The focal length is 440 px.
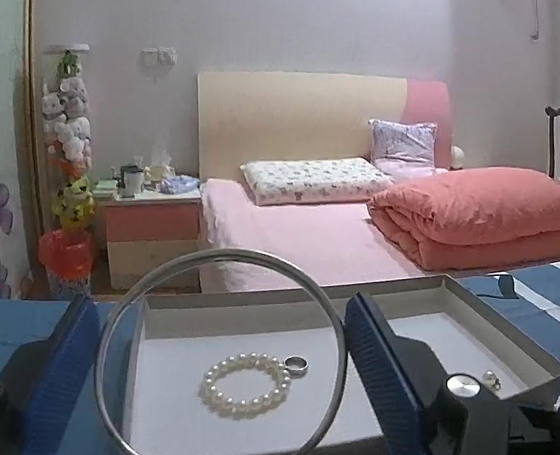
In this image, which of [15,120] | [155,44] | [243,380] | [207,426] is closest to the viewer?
[207,426]

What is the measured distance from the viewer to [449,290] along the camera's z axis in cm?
45.9

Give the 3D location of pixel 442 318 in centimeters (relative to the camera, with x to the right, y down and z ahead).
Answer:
(17.5, 9.8, 44.0)

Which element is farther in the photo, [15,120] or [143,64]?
[143,64]

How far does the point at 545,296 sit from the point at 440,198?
0.872 m

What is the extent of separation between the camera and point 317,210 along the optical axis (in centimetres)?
186.0

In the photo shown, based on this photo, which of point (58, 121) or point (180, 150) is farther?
point (180, 150)

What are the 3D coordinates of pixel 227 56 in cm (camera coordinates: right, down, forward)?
(-26.2, -88.7, 214.8)

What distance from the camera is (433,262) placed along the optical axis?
131.7 cm

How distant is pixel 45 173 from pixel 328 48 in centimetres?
165.8

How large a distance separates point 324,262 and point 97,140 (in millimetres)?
1423

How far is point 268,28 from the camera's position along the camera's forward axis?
7.069ft

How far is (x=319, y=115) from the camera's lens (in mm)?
2283

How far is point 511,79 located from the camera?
2.604 m

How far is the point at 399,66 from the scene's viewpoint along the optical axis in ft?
7.820

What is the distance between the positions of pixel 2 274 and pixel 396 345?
191.7 centimetres

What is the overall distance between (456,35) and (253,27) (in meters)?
1.310

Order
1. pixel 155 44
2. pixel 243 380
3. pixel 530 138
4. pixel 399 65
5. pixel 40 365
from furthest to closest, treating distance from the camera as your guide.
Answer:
pixel 530 138, pixel 399 65, pixel 155 44, pixel 243 380, pixel 40 365

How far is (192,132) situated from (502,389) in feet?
6.903

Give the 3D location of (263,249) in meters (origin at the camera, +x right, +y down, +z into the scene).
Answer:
(-0.054, 0.072, 1.455)

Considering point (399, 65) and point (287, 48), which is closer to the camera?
point (287, 48)

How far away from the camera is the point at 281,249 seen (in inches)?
57.01

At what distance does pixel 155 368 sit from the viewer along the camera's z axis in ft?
1.125
